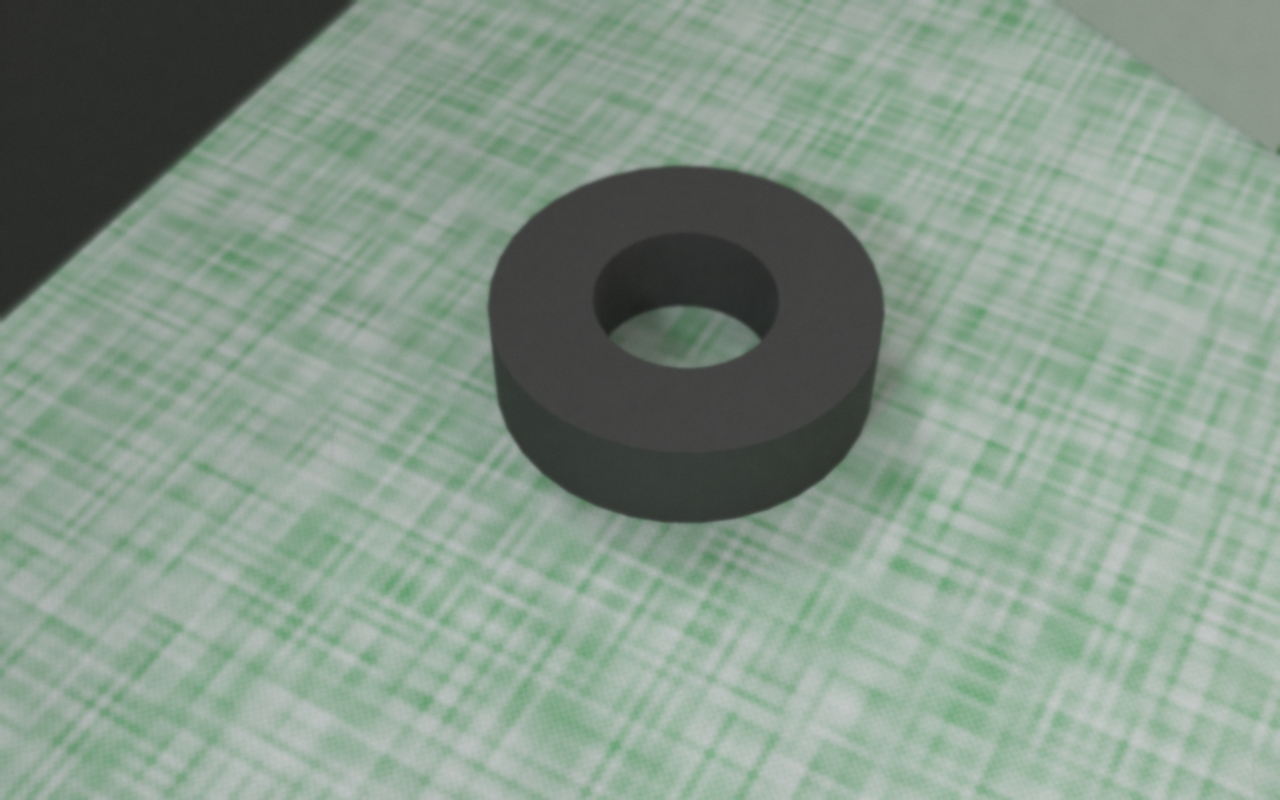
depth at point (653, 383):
27.1 cm.
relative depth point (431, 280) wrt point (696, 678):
5.6 cm.
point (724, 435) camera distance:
26.4 cm.
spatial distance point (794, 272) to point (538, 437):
5.3 cm.
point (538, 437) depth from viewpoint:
27.6 cm.
